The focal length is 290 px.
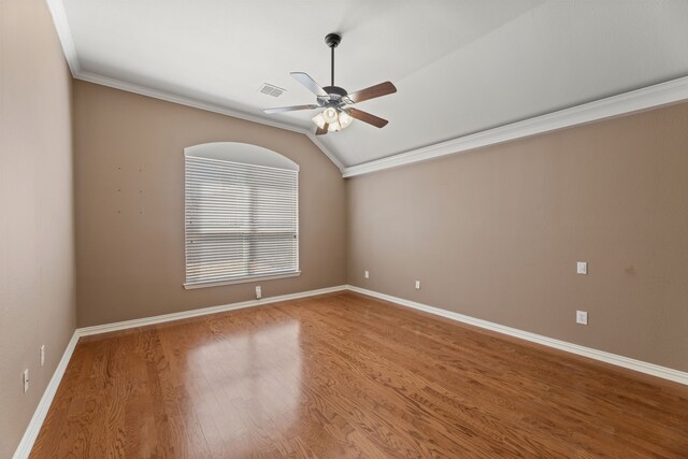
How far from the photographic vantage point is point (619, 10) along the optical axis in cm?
213

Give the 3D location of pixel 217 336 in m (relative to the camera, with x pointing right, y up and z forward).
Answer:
(-1.49, -1.27, 3.40)

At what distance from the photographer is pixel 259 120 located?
462 centimetres

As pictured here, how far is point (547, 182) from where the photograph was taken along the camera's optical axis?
3.20 metres

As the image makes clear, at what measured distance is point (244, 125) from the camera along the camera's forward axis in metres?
4.53

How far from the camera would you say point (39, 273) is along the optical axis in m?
1.97

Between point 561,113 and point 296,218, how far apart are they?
3.93 m

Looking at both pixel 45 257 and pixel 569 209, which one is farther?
pixel 569 209

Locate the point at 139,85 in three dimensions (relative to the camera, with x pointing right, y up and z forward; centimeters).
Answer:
(-256, 180, 359)

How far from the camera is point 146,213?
372cm

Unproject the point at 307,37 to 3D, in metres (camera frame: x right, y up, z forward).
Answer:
(-0.34, 1.80, 2.70)

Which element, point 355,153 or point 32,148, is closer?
point 32,148

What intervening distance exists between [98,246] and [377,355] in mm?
3447

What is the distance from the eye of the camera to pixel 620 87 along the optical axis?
8.57 ft

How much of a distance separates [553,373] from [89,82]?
5727 mm

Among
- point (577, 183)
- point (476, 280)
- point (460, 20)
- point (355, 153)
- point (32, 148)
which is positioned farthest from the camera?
point (355, 153)

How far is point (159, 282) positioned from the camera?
12.5 feet

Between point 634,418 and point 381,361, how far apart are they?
5.95ft

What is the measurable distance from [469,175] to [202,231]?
3835 millimetres

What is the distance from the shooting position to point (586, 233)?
2932 mm

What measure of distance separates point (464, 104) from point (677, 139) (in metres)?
1.85

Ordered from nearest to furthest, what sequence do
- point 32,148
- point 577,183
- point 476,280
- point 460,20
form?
point 32,148
point 460,20
point 577,183
point 476,280

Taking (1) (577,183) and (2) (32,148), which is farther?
(1) (577,183)
